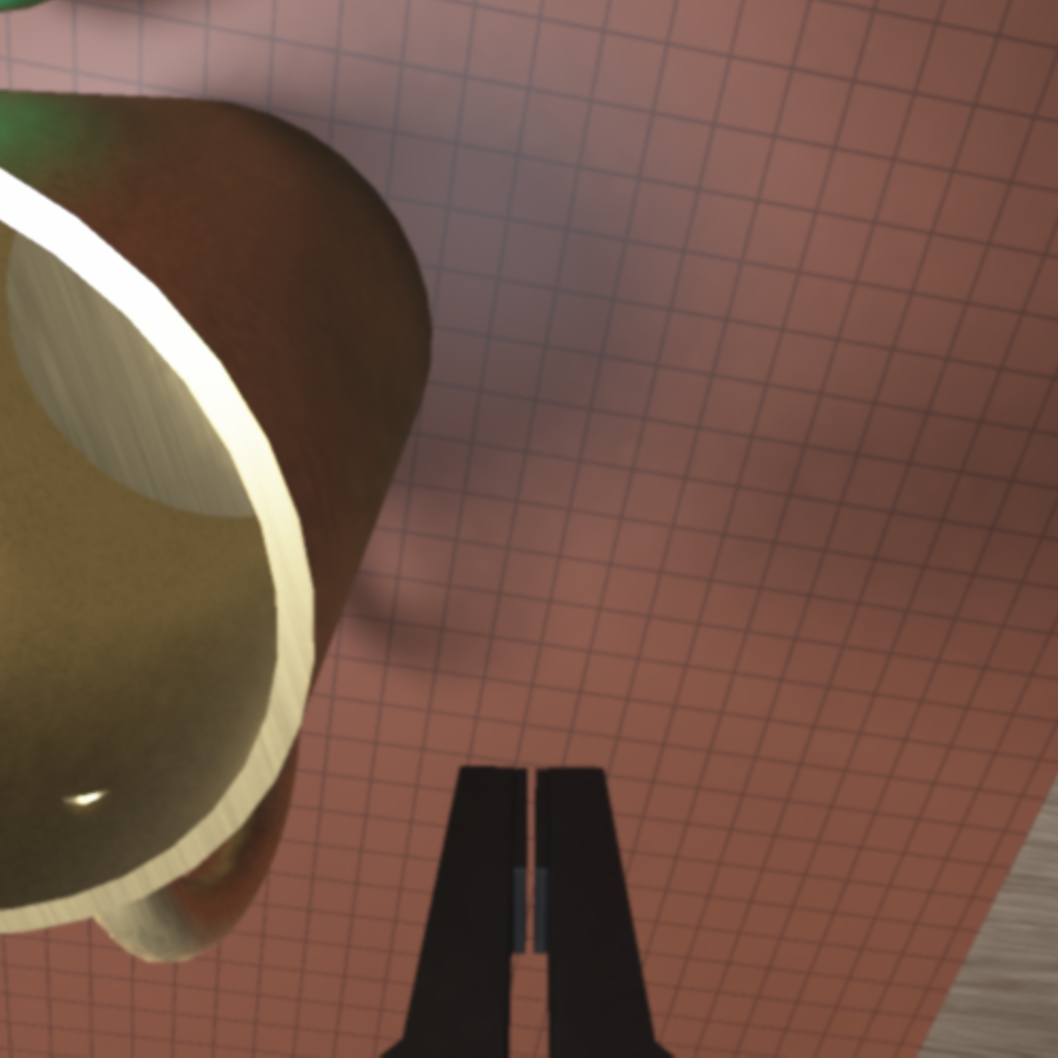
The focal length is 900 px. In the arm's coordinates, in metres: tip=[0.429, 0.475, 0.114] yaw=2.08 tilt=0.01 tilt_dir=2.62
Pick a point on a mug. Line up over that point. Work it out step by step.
Mug: pixel (62, 497)
Spot straight below the gripper: (531, 516)
Gap right in the picture ≈ -0.083 m
Gap up in the picture ≈ 0.012 m
Picture right, in the arm's axes = (cos(yaw), sin(yaw)) = (cos(2.08), sin(2.08)) = (-0.487, 0.873)
Picture up, in the arm's axes = (-sin(yaw), cos(yaw)) = (-0.873, -0.487)
Move = gap right × picture right + gap up × picture up = -0.083 × (-0.487, 0.873) + 0.012 × (-0.873, -0.487) = (0.030, -0.078) m
Target = tip + move = (0.429, 0.475) + (0.030, -0.078) = (0.459, 0.397) m
Length of the move = √(0.030² + (-0.078)²) = 0.084 m
Already lined up (within 0.02 m)? 0.084 ≥ 0.02, so no
